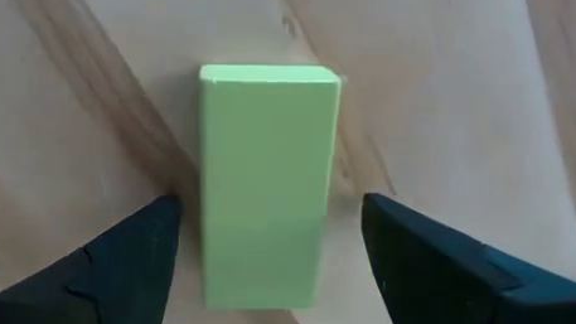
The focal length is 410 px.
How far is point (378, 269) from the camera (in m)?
0.095
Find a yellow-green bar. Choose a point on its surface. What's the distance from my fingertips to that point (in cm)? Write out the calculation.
Where the fingertips would meet: pixel (275, 210), depth: about 10.9 cm
Yellow-green bar: pixel (267, 185), depth: about 9.2 cm
Forward = object depth - fingertip depth = 9.2 - 10.9 = -1.7 cm
Right of the fingertips: about -0.3 cm
Down from the fingertips: about -0.8 cm
Distance = sqrt(forward^2 + right^2 + down^2) = sqrt((-1.7)^2 + (-0.3)^2 + (-0.8)^2) = 1.9 cm
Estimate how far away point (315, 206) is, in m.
0.095
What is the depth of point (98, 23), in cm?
9.0
